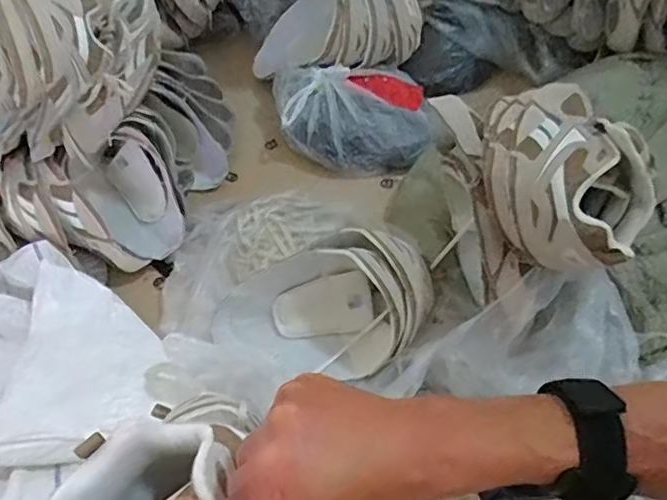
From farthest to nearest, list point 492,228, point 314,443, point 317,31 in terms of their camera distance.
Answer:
point 317,31 > point 492,228 > point 314,443

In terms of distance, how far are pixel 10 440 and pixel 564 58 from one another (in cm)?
104.1

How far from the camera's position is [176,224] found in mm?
865

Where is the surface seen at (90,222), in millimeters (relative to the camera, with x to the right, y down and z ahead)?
(-348, -39, 819)

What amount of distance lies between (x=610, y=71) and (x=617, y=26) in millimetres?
84

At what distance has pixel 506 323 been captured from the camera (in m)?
0.687

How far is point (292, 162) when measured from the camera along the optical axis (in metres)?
0.989

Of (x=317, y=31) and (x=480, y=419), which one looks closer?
(x=480, y=419)

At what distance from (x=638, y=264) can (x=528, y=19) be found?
55.3 cm

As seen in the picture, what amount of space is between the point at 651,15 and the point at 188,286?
811 mm

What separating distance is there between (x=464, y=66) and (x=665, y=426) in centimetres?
88.7

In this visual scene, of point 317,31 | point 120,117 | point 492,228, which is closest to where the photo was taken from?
point 492,228

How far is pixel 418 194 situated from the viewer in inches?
34.55

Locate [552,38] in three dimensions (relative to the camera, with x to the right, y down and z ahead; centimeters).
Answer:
(39.6, -38.3, 104.0)

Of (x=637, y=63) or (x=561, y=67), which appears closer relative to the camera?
(x=637, y=63)

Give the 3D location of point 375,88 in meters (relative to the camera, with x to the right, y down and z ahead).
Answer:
(0.071, -0.275, 0.976)

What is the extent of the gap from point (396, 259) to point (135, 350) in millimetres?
363

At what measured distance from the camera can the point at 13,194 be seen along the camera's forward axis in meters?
0.796

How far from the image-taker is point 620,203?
2.079 ft

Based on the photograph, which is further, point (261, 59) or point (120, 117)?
point (261, 59)

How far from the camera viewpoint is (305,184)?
0.968 metres

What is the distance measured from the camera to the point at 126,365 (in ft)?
2.436

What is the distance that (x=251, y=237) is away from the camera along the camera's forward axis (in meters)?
0.818
